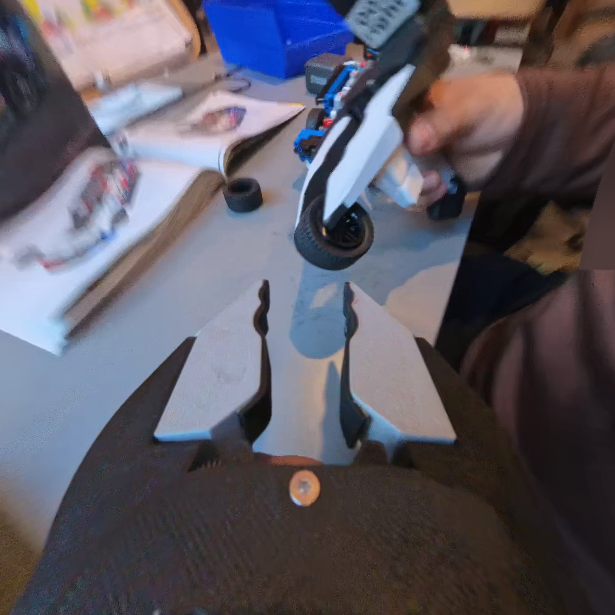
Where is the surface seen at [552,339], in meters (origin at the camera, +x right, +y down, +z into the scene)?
(0.157, 0.020, 0.166)

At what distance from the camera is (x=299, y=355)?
202mm

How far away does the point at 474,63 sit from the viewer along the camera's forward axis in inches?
20.71

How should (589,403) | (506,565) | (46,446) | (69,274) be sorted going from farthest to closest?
(69,274), (46,446), (589,403), (506,565)

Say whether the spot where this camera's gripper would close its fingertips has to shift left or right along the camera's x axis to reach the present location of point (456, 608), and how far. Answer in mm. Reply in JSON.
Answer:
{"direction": "right", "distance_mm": 22}

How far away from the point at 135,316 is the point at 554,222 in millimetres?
1705

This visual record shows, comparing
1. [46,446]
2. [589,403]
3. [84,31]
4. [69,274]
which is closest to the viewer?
[589,403]

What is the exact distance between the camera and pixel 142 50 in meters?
0.437

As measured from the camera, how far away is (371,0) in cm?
16.7

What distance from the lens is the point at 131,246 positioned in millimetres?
250

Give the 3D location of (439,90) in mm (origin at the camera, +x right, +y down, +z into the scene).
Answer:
(87, -143, 170)

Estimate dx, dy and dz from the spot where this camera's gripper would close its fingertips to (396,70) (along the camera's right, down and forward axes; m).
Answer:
(0.055, -0.131, 0.007)

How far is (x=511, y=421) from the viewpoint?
18.4 centimetres

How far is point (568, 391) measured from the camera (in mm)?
152

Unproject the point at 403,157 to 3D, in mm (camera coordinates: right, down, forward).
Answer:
(62, -96, 166)

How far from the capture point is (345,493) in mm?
49

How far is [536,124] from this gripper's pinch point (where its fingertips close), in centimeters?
21.2

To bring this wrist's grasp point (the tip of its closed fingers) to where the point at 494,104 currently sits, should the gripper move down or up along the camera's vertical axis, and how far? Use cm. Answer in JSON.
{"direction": "up", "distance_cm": 12.6}

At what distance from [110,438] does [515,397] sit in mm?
240

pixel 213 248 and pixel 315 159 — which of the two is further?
pixel 213 248

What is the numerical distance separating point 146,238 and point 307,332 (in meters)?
0.192

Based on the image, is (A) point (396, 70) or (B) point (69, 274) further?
(B) point (69, 274)

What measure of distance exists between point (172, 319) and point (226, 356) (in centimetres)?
16.9

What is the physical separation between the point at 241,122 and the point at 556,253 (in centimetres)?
139.1

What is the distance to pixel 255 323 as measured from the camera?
99mm

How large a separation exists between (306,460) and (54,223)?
0.373 meters
